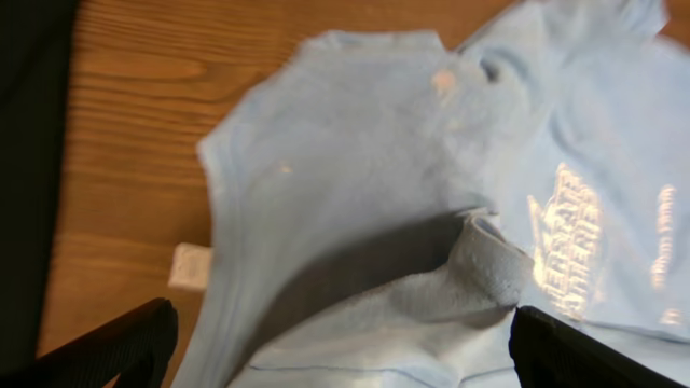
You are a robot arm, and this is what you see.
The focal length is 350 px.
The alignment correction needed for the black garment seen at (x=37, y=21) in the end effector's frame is one hundred ninety-three millimetres left and seventy-four millimetres up.
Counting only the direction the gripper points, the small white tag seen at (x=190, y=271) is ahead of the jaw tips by one hundred eleven millimetres.
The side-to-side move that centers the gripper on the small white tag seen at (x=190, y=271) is one hundred one millimetres left.
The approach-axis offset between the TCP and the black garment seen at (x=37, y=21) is one hundred seventy-one millimetres.
